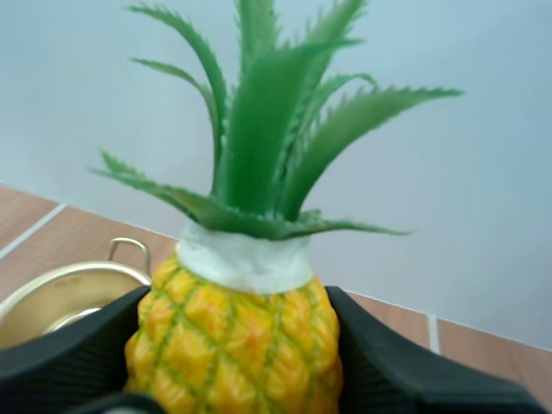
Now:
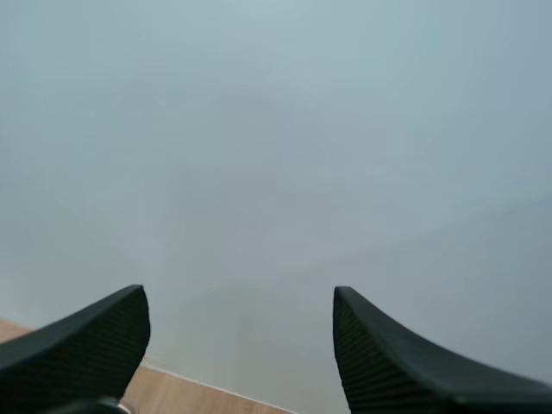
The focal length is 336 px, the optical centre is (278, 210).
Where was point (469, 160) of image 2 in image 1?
out of view
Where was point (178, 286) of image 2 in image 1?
[199, 132]
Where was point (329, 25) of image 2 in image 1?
out of view
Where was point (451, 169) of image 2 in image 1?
out of view
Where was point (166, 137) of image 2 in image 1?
out of view
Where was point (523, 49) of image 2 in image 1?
out of view
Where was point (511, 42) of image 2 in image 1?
out of view
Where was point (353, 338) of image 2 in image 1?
on the gripper
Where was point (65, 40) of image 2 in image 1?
out of view
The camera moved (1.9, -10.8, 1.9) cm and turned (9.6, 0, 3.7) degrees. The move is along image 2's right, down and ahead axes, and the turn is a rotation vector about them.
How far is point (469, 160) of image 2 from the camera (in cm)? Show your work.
Same point in image 1: out of view, so can't triangulate
Depth ≈ 23.2 cm
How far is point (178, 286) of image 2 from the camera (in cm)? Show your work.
Same point in image 1: (199, 132)
Lens distortion: small
Corrected for the turn = (199, 132) rotated by (-9.6, 0, -3.7) degrees = (198, 195)
Parallax in y = 195 − 286 = -91 px
Pixels from centre = 195 − 210 = -15 px
Depth = (focal length × move down − pixels from centre × move ahead) / parallax = (336 × (-10.8) − (-15) × 1.9) / (-91) = (-3628.8 − (-28.5)) / (-91) = -3600.3 / (-91) = 39.6 cm
